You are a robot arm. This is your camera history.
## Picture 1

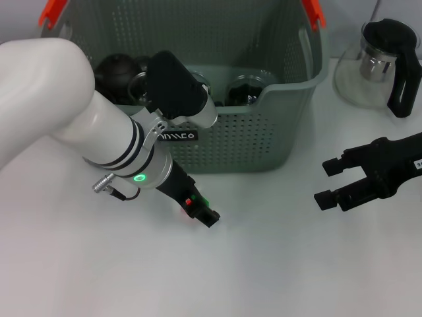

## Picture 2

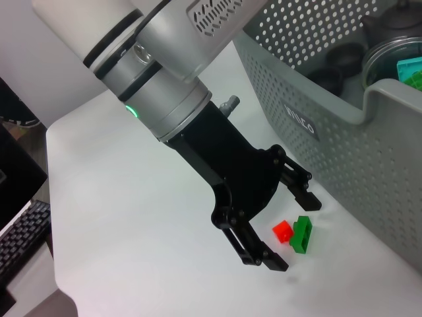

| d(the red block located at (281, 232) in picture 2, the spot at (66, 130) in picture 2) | 488 millimetres |
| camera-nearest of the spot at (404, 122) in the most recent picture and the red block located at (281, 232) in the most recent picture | the spot at (404, 122) in the most recent picture |
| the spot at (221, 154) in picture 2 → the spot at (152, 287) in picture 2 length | 196 millimetres |
